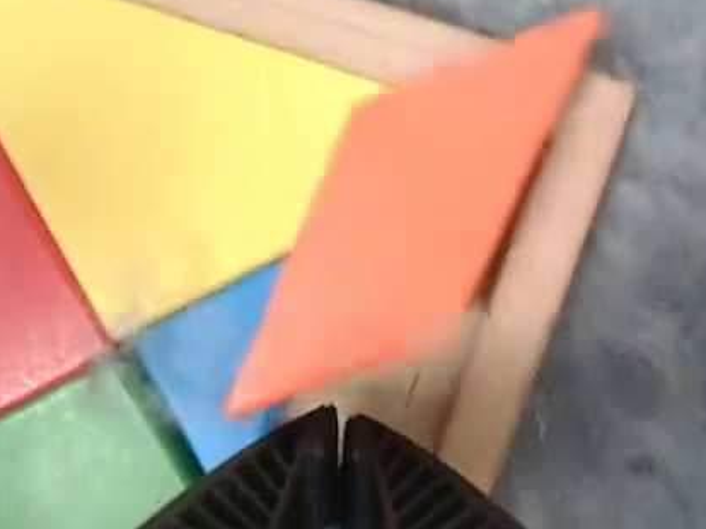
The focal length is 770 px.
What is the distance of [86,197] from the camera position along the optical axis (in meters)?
0.119

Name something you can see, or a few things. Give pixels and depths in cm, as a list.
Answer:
- wooden tray (561, 226): 11.3 cm
- yellow triangle (138, 125): 11.8 cm

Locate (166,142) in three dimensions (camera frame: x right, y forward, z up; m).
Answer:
(-0.028, 0.117, 0.018)

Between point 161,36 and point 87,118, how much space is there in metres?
0.016

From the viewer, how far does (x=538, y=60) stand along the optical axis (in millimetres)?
110

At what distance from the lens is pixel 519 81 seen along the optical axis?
0.362 ft

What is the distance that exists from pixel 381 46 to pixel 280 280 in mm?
37

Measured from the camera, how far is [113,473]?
12.3 centimetres

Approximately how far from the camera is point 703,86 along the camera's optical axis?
116 mm

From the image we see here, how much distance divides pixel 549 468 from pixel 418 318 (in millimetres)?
37

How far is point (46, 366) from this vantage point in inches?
4.80

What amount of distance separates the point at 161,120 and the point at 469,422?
0.065m

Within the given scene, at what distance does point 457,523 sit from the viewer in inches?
3.77

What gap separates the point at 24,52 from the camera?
11.9 cm

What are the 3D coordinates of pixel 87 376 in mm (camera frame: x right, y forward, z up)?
(-41, 122, -18)
